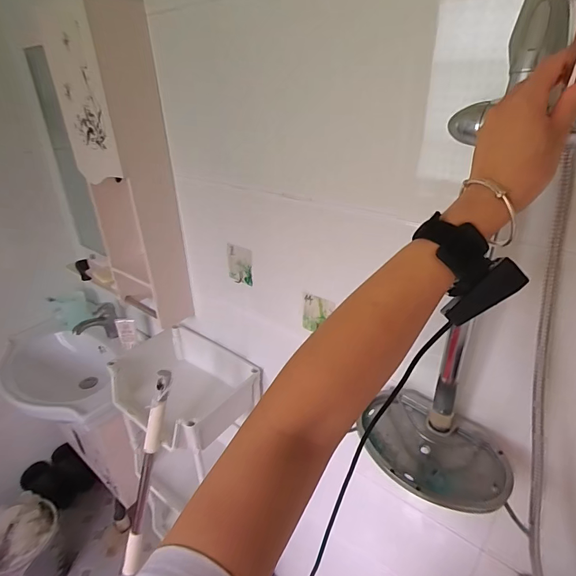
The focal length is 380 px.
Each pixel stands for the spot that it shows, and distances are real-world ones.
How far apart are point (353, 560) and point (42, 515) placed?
1.07 meters

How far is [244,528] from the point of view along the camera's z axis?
0.25 m

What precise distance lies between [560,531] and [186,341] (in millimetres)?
905

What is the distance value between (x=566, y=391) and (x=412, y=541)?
110.0 cm

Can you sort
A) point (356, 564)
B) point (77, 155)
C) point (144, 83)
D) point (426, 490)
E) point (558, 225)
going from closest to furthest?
point (558, 225), point (426, 490), point (144, 83), point (77, 155), point (356, 564)

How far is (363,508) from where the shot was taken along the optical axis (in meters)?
1.39

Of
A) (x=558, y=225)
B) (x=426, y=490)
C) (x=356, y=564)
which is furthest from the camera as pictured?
(x=356, y=564)

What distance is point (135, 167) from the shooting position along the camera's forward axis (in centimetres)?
79.8

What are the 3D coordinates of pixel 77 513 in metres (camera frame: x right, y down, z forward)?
(-0.839, 0.899, 1.514)

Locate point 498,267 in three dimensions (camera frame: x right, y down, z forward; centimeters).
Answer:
(17.5, -1.7, 31.5)

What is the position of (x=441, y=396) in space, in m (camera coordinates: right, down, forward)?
(0.235, 0.165, 0.581)

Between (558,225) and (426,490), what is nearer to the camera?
(558,225)

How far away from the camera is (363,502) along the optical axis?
140.1 cm

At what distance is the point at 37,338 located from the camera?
119.4 cm

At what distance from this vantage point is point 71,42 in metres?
0.71

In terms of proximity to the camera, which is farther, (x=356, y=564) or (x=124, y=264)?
(x=356, y=564)

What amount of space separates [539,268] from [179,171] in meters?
0.72

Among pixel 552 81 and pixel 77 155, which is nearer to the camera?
pixel 552 81

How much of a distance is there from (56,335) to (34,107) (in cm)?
69.5

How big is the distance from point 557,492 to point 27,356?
1.40 meters

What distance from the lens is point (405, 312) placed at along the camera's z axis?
295 millimetres

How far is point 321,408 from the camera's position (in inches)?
11.19

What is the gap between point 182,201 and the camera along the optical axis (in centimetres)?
89.6
